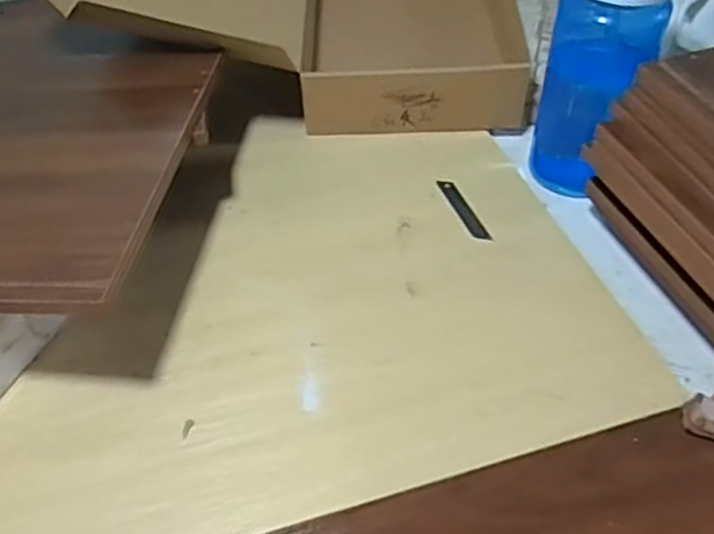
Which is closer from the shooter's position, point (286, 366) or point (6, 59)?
point (286, 366)

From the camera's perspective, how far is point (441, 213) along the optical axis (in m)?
0.754

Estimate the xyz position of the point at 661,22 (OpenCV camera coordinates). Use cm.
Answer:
(28.0, -22.5, 66.6)

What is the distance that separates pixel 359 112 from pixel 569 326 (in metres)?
0.358

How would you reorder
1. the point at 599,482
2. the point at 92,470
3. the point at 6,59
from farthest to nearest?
the point at 6,59
the point at 92,470
the point at 599,482

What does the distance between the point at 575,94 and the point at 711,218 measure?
0.211 metres

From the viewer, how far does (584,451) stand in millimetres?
468

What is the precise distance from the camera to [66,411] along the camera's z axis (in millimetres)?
605

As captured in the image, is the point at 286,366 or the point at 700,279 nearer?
the point at 700,279

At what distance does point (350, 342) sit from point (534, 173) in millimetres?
317

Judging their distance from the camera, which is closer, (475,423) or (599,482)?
(599,482)

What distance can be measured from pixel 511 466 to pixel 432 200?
1.202ft

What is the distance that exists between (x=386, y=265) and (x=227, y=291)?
0.158 m

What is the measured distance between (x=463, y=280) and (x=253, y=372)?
22.0 centimetres

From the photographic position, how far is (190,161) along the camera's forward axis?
80.2 cm

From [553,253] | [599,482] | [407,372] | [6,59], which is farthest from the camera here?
[6,59]

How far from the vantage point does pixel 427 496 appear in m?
0.448

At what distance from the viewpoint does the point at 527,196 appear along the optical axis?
77.2cm

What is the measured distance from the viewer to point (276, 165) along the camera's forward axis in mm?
824

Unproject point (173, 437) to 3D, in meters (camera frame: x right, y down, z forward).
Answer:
(-0.152, 0.140, 0.582)

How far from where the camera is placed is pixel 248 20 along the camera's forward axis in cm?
85.2

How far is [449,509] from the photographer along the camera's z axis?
43.9cm

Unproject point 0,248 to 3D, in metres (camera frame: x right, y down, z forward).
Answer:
(-0.292, -0.015, 0.578)
